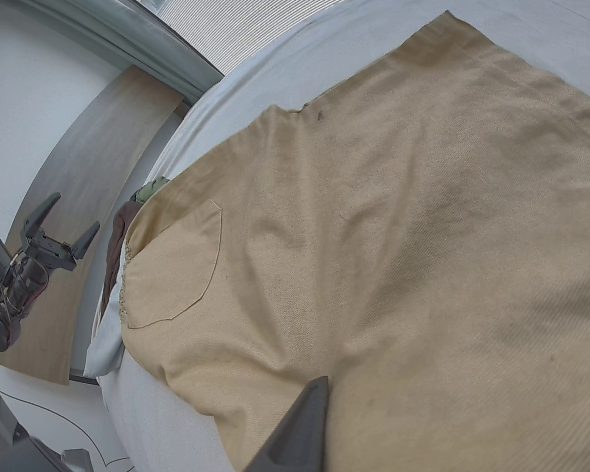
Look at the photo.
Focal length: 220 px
<question>What's the camera depth reading for the point at 411,209?
Options: 166 mm | 96 mm | 287 mm</question>
<answer>96 mm</answer>
<question>Is the gap between the camera and the point at 366,234 smaller than 200 mm?
Options: Yes | No</question>
<answer>Yes</answer>
<question>For this image, is the point at 171,436 less than 300 mm away from the camera?
Options: Yes | No</question>
<answer>Yes</answer>
<question>how far the point at 259,262 from the point at 366,234
Options: 128 mm | 76 mm</question>
<answer>76 mm</answer>
<question>closest to cam between the point at 488,191 and the point at 259,262?
Options: the point at 259,262 | the point at 488,191</question>
<answer>the point at 488,191</answer>
<question>How far off is the point at 333,160 from whoever took this picture?
Options: 87 mm | 529 mm | 159 mm | 290 mm</question>
<answer>159 mm</answer>
